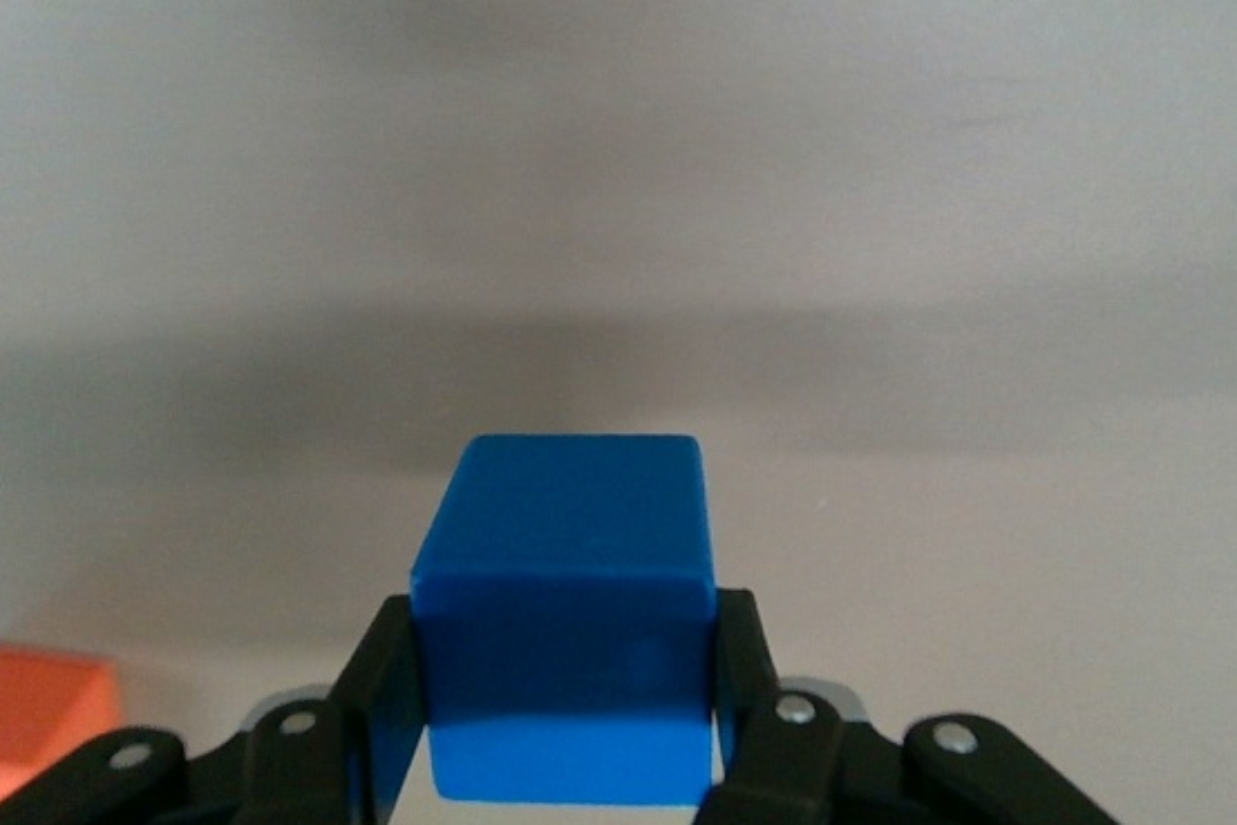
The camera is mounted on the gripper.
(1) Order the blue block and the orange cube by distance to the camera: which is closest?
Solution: The blue block, by the look of it.
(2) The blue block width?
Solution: Just about 1.9 inches.
